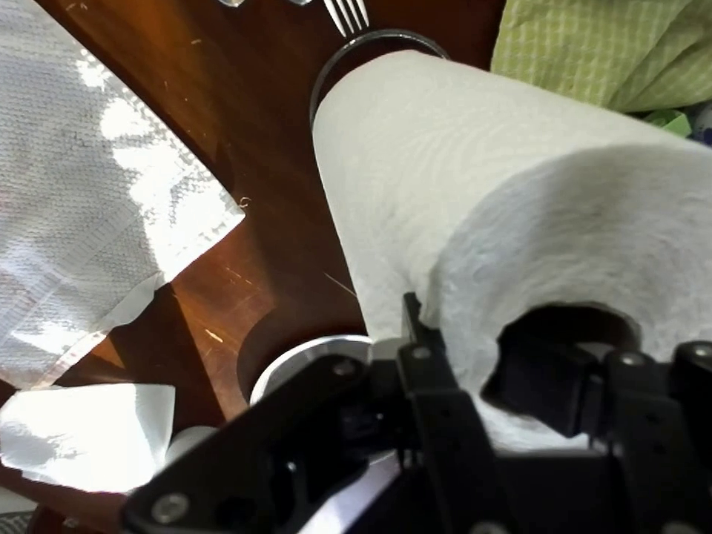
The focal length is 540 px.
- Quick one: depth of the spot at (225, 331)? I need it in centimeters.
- approximately 51.6 cm
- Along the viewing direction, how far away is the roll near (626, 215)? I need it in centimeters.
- approximately 13.1 cm
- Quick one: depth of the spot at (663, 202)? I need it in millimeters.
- approximately 129 mm
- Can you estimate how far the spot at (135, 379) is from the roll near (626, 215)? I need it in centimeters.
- approximately 50.2 cm
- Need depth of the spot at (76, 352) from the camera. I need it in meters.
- approximately 0.501 m
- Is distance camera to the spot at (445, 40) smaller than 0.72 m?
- yes
